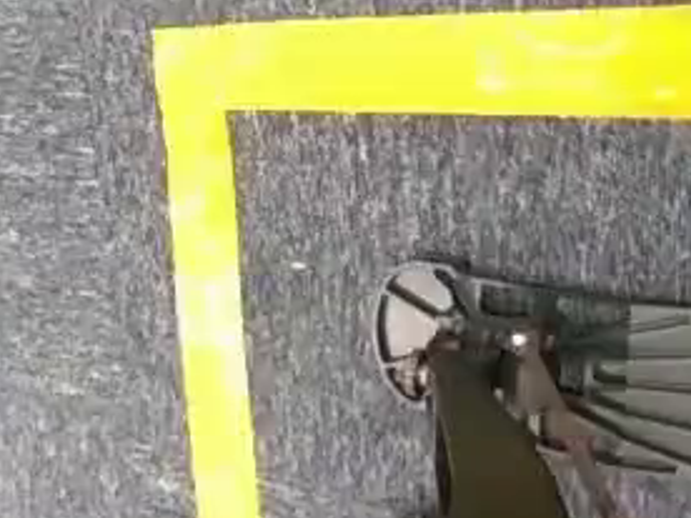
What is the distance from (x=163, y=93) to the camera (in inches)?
27.12

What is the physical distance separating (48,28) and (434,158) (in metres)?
0.293

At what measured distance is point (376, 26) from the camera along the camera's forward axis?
0.611 m

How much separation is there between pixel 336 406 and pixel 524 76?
24.3 cm

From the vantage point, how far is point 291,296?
689 millimetres

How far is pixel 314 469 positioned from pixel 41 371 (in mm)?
242

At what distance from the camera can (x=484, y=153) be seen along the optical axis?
0.603 m

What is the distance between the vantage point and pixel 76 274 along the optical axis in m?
0.774

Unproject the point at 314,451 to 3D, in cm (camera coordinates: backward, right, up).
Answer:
(-71.7, -2.3, -12.5)

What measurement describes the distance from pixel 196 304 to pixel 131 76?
160 millimetres

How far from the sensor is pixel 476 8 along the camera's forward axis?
1.912 feet

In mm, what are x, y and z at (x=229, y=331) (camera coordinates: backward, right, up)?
(-721, -80, -48)

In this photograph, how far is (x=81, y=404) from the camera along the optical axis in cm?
81.0

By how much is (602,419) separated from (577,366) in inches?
1.18

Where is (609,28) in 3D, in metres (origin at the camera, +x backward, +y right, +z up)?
(-0.557, 0.128, 0.115)

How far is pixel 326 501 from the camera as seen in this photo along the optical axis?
28.53 inches

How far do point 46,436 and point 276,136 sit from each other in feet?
1.123

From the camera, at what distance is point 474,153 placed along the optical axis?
606 mm
